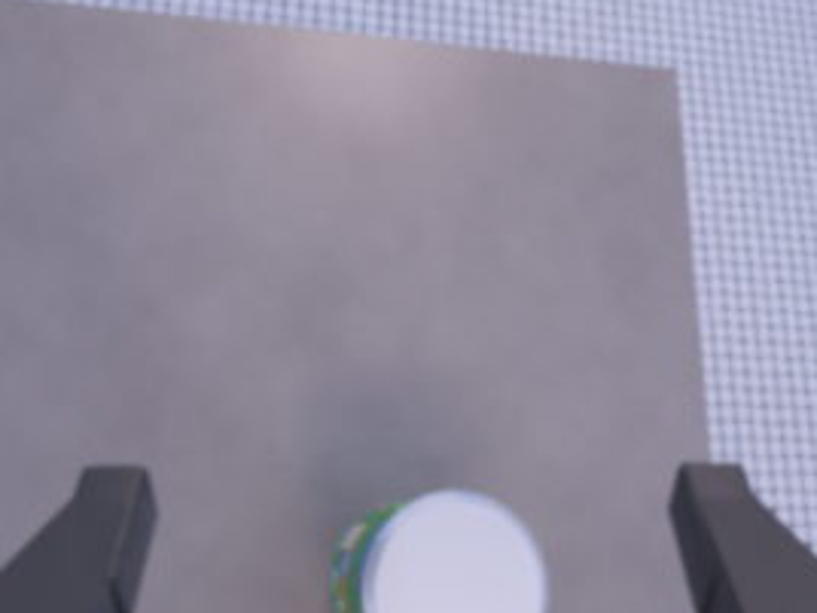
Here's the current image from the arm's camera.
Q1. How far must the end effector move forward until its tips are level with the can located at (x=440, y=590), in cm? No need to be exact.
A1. 12 cm ahead.

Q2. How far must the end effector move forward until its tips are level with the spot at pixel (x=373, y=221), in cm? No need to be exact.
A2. 34 cm ahead.

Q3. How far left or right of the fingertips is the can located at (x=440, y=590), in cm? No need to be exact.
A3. Around 1 cm right.

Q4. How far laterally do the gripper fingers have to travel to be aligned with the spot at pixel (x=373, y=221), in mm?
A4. Best guess: 20 mm left.

